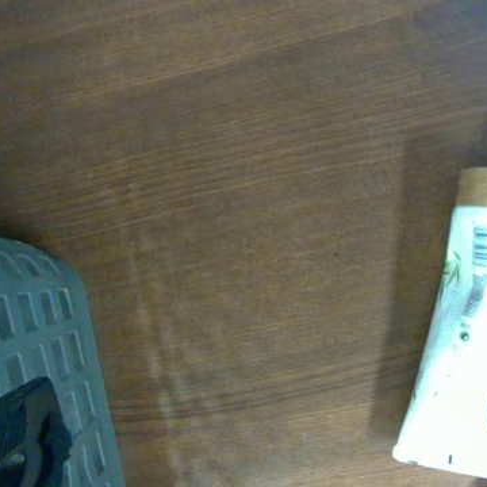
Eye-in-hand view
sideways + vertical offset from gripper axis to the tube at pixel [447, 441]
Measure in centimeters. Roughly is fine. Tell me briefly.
The gripper should go 12 cm right and 19 cm down.

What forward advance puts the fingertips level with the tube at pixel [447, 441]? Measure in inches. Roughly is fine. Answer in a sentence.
The fingertips would draw even with the tube at pixel [447, 441] after a forward move of 6 in.

